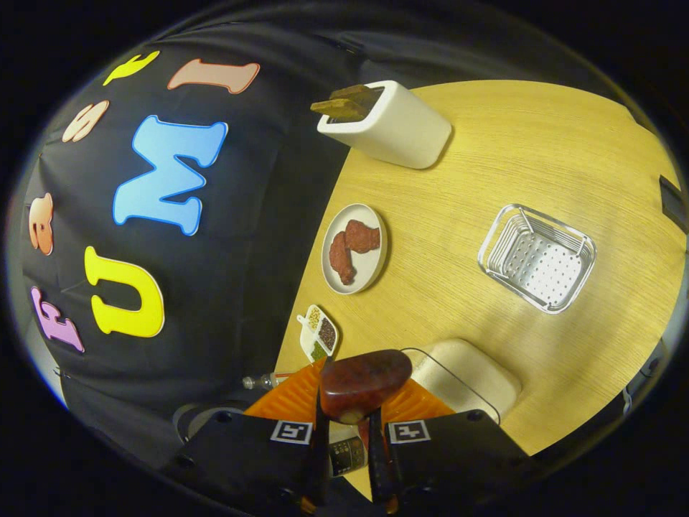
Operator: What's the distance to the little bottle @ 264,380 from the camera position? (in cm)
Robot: 51.5 cm from the camera.
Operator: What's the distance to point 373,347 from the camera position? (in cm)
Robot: 40.2 cm from the camera.
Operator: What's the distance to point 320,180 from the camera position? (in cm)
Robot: 68.8 cm from the camera.
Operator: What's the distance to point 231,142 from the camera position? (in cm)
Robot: 52.5 cm from the camera.
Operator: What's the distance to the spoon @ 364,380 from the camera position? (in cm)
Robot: 7.3 cm from the camera.
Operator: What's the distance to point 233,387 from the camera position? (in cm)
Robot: 74.4 cm from the camera.
